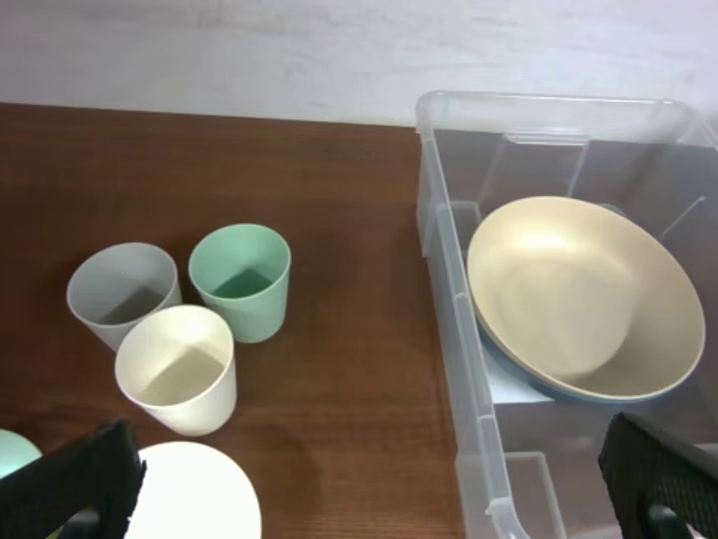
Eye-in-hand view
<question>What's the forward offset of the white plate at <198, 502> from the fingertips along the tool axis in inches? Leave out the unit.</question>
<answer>6.2</answer>
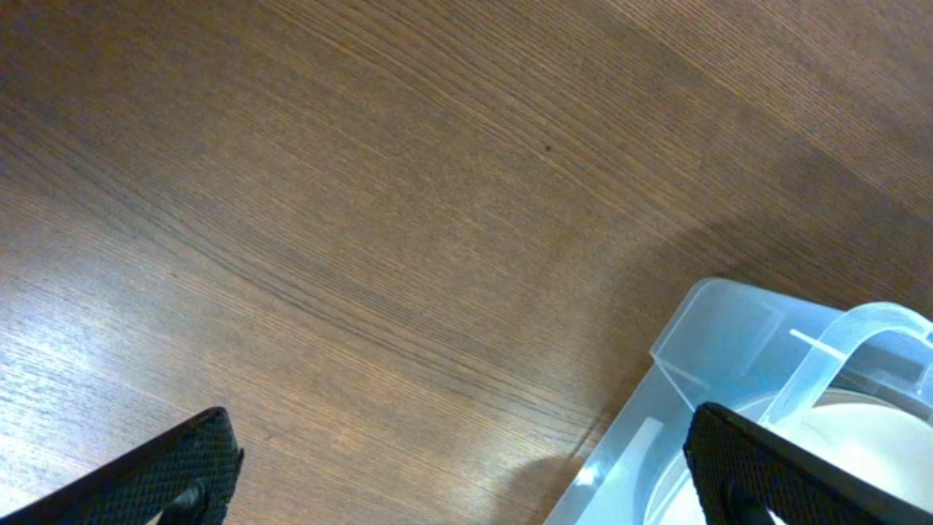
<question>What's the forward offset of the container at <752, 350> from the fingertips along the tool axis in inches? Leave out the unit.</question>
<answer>5.3</answer>
